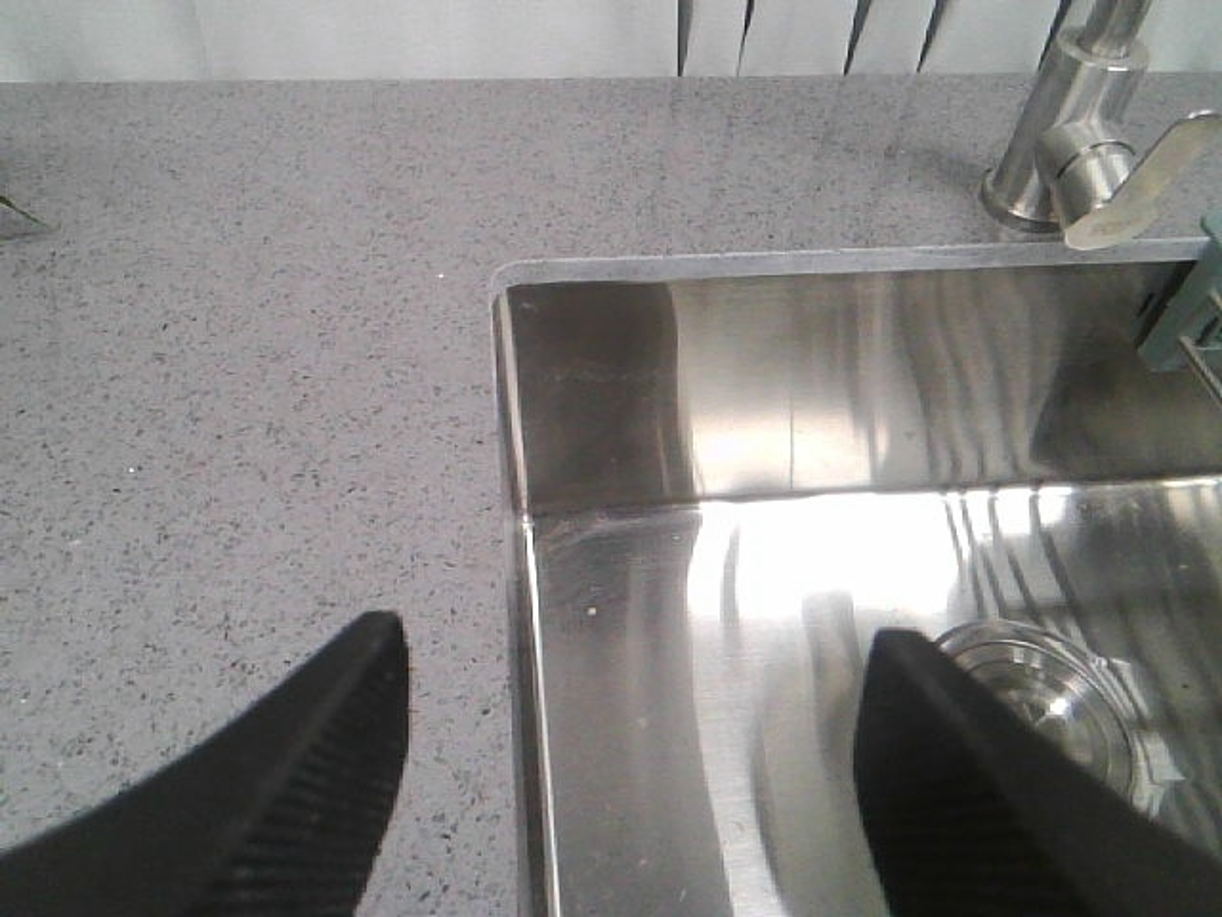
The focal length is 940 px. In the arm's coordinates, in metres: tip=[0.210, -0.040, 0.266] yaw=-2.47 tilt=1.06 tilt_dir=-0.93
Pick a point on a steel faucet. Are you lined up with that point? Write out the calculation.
Steel faucet: pixel (1072, 176)
Going straight down, the gripper lands: below the picture
Gap right in the picture ≈ 0.237 m
Gap up in the picture ≈ 0.307 m
Picture right, in the arm's axes = (cos(yaw), sin(yaw)) = (cos(-2.47), sin(-2.47)) = (-0.783, -0.622)
Picture up, in the arm's axes = (-sin(yaw), cos(yaw)) = (0.622, -0.783)
Move = gap right × picture right + gap up × picture up = 0.237 × (-0.783, -0.622) + 0.307 × (0.622, -0.783) = (0.005, -0.388) m
Target = tip + move = (0.210, -0.040) + (0.005, -0.388) = (0.215, -0.428) m
Distance to move = √(0.005² + (-0.388)²) = 0.388 m
Lined up (within 0.02 m)? 0.388 ≥ 0.02, so no
